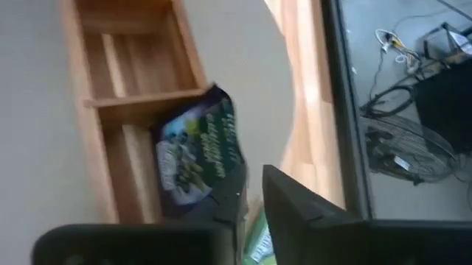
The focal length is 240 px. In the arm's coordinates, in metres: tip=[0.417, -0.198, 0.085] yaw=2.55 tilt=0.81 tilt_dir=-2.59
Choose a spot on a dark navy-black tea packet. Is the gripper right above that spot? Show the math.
Dark navy-black tea packet: at (197, 154)
Where the gripper would land: (200, 196)
Error right in the image ≈ -0.019 m
Error up in the image ≈ 0.017 m
Image right, in the arm's axes = (cos(yaw), sin(yaw)) = (cos(2.55), sin(2.55)) = (-0.830, 0.558)
Image up, in the arm's axes = (-sin(yaw), cos(yaw)) = (-0.558, -0.830)
Move = error right × image right + error up × image up = -0.019 × (-0.830, 0.558) + 0.017 × (-0.558, -0.830) = (0.006, -0.025) m
New position = tip + move = (0.417, -0.198) + (0.006, -0.025) = (0.423, -0.223) m
Distance to move = √(0.006² + (-0.025)²) = 0.026 m
Lined up (within 0.02 m)? 0.026 ≥ 0.02, so no
